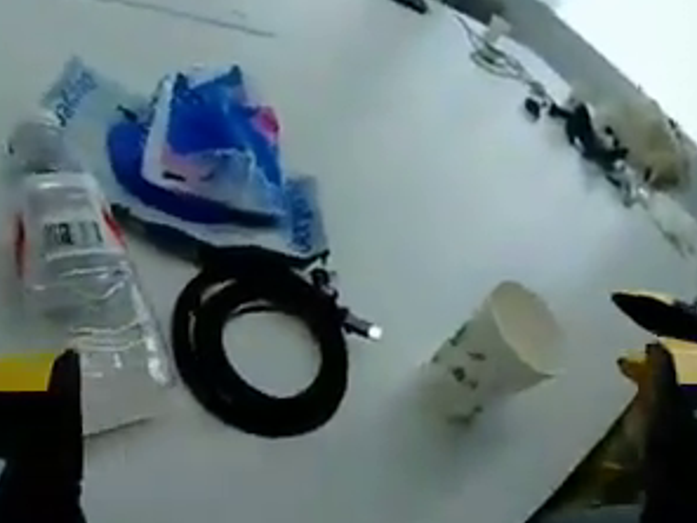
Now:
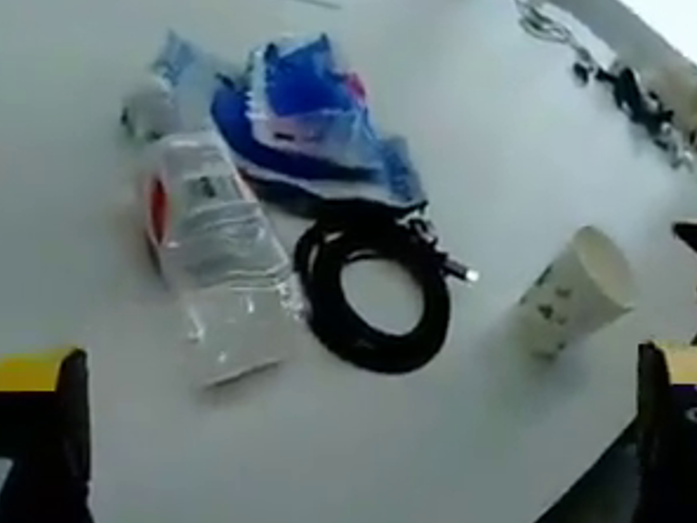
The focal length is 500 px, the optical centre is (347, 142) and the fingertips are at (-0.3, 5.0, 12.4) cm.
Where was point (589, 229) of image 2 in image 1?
[510, 285]
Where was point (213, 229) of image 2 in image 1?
[68, 279]
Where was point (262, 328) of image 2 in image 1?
[132, 384]
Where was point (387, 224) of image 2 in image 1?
[283, 275]
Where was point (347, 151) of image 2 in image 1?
[243, 194]
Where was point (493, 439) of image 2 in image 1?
[399, 505]
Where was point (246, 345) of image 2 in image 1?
[114, 400]
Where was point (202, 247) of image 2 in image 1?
[54, 298]
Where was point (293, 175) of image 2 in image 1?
[184, 218]
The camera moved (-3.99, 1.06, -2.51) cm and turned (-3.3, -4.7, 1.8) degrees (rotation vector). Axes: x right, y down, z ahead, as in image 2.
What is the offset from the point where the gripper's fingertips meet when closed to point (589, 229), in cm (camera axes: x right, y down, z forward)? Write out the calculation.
Match in image 1: (510, 285)
Lens distortion: too large to triangulate
Depth by eye ≈ 32.6 cm
Right of the camera ≈ 17.5 cm
Down from the camera ≈ 6.3 cm
Offset = (right, down, depth) − fingertips = (17.5, 6.3, 32.6) − (-0.3, 5.0, 12.4) = (17.8, 1.3, 20.2) cm
Between the fingers? no
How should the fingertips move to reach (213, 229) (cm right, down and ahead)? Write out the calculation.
Match in image 1: (68, 279)
Lens distortion: too large to triangulate
Depth by eye ≈ 22.1 cm
Right of the camera ≈ -6.1 cm
Down from the camera ≈ 4.0 cm
Offset = (right, down, depth) − fingertips = (-6.1, 4.0, 22.1) − (-0.3, 5.0, 12.4) = (-5.8, -1.0, 9.7) cm
Between the fingers? no
